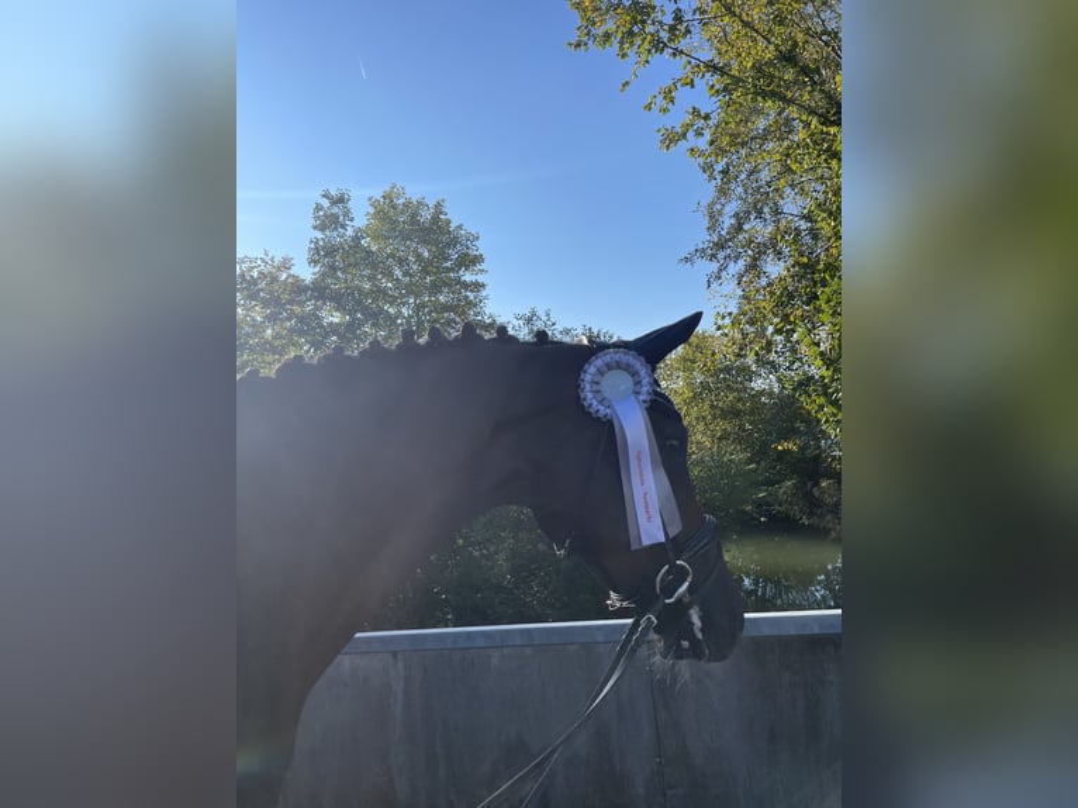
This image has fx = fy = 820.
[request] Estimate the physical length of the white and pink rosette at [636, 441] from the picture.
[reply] 0.36 m
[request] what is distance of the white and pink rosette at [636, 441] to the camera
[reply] 1.45 m
